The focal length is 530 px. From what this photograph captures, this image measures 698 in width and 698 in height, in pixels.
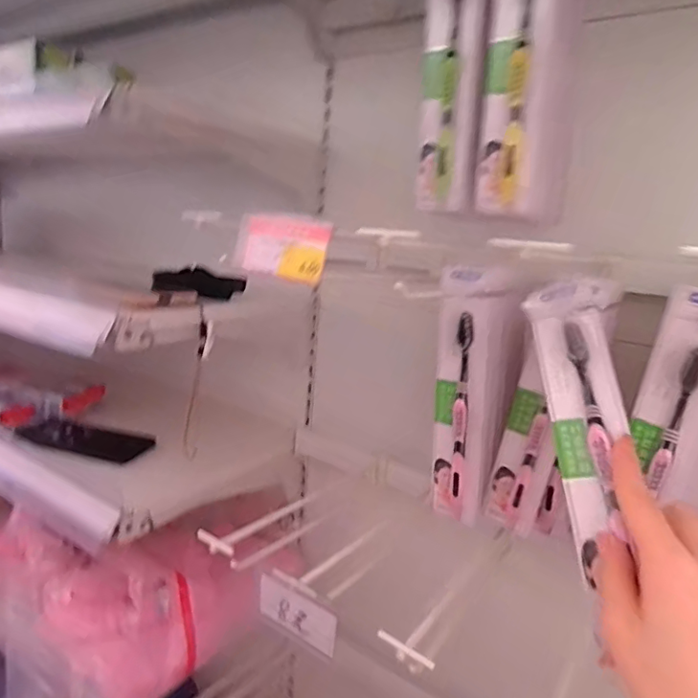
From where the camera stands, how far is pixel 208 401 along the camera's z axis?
0.677 meters

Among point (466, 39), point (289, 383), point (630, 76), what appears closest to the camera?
point (466, 39)

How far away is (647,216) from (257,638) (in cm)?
70.5

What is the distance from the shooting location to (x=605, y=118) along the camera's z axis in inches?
22.18

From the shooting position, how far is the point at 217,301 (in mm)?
625

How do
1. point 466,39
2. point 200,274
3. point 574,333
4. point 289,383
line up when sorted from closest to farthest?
point 574,333
point 466,39
point 200,274
point 289,383

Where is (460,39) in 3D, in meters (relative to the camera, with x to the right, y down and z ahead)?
(0.091, -0.255, 0.438)

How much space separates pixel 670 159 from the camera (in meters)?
0.580

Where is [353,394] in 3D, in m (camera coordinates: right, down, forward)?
(0.005, 0.066, 0.795)

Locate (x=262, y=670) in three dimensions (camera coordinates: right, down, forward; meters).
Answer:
(-0.116, 0.426, 0.720)

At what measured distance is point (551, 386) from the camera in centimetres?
38.5

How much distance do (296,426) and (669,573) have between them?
1.845 feet

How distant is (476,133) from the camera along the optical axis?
17.51 inches

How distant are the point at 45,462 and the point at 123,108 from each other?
458mm

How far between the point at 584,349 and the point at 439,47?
272mm

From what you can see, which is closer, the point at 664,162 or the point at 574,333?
the point at 574,333

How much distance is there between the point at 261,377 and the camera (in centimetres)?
72.1

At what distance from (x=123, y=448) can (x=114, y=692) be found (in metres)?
0.258

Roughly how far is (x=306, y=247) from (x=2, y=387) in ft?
2.115

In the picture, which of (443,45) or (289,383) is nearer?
(443,45)

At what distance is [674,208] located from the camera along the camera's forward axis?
23.84 inches

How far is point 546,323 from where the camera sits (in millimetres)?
394

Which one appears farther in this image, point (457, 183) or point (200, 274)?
point (200, 274)
